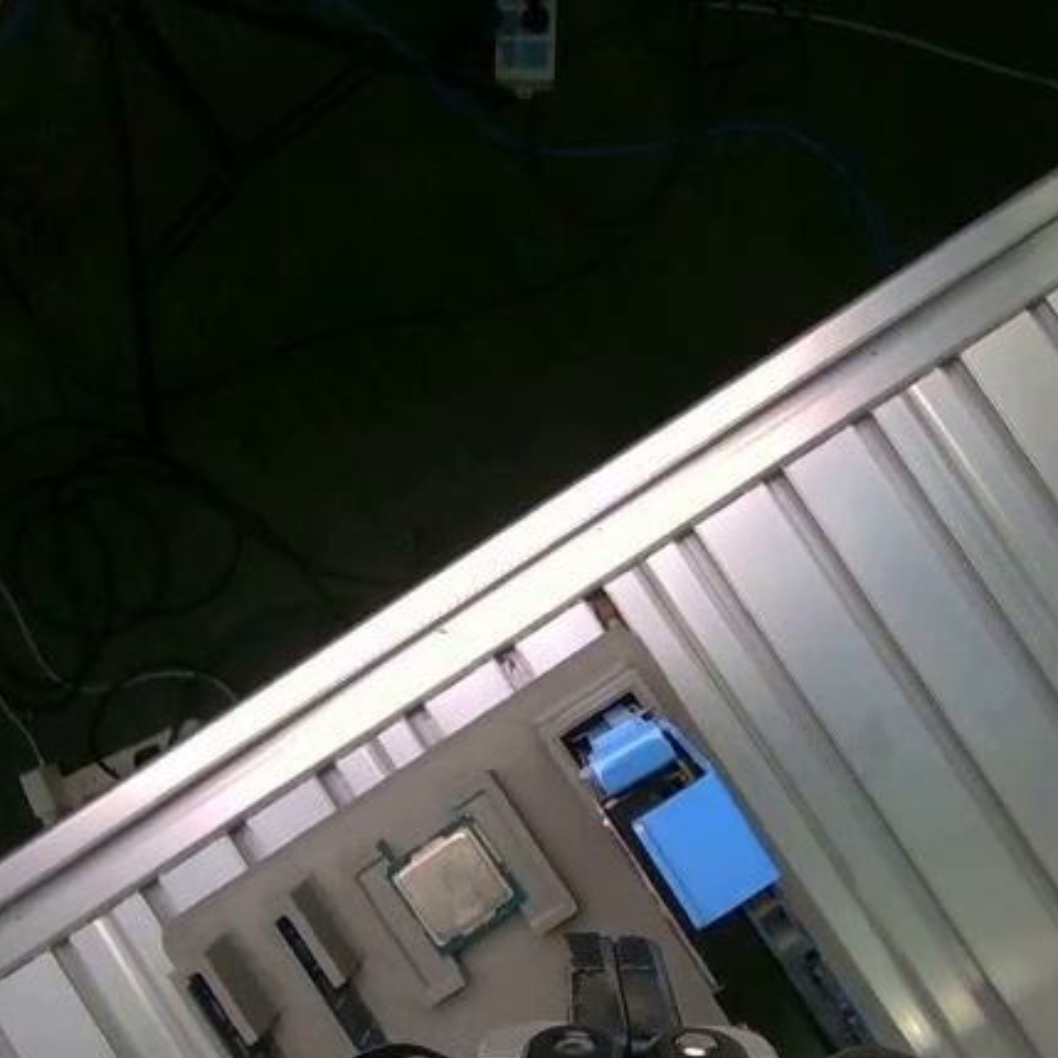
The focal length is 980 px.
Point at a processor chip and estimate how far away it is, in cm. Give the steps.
Position in the image: (455, 886)
Edge pixels: (427, 847), (482, 928)
Span in the image = sqrt((482 - 427)**2 + (928 - 847)**2) = 98 px
True span ~ 3.5 cm
Distance from the camera = focal length * true span / span in the image = 980 * 3.5 / 98 = 35.0 cm
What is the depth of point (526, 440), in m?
1.21
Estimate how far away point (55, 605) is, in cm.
121.9
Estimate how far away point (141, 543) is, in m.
1.22
